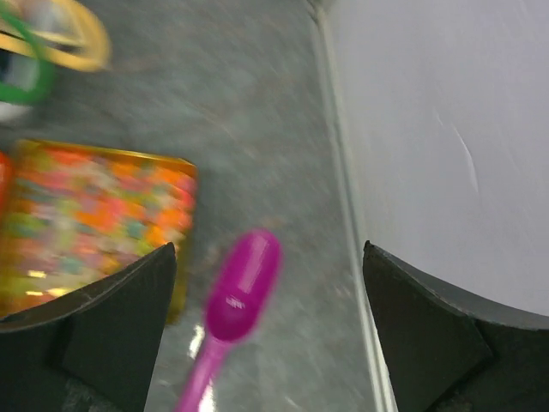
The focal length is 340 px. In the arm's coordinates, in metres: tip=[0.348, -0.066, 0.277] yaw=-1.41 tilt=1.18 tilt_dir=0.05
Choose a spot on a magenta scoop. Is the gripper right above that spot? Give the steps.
Magenta scoop: pixel (243, 287)
Going straight down, the gripper lands at: (215, 286)
Gap right in the picture ≈ 0.032 m
Gap up in the picture ≈ -0.001 m
Picture right, in the arm's axes = (cos(yaw), sin(yaw)) = (cos(-1.41), sin(-1.41)) = (0.160, -0.987)
Picture up, in the arm's axes = (-sin(yaw), cos(yaw)) = (0.987, 0.160)
Move = gap right · picture right + gap up · picture up = 0.032 · (0.160, -0.987) + (-0.001) · (0.987, 0.160) = (0.004, -0.032) m
Goal = tip + move = (0.348, -0.066) + (0.004, -0.032) = (0.352, -0.098) m
Length of the move = √(0.004² + (-0.032)²) = 0.032 m
Lined up (within 0.02 m)? 0.032 ≥ 0.02, so no
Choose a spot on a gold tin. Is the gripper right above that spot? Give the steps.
Gold tin: pixel (20, 251)
Going straight down, the gripper lands at: (215, 286)
Gap right in the picture ≈ -0.191 m
Gap up in the picture ≈ 0.032 m
Picture right, in the arm's axes = (cos(yaw), sin(yaw)) = (cos(-1.41), sin(-1.41)) = (0.160, -0.987)
Picture up, in the arm's axes = (-sin(yaw), cos(yaw)) = (0.987, 0.160)
Move = gap right · picture right + gap up · picture up = -0.191 · (0.160, -0.987) + 0.032 · (0.987, 0.160) = (0.001, 0.194) m
Goal = tip + move = (0.348, -0.066) + (0.001, 0.194) = (0.349, 0.128) m
Length of the move = √(0.001² + 0.194²) = 0.194 m
Lined up (within 0.02 m)? 0.194 ≥ 0.02, so no
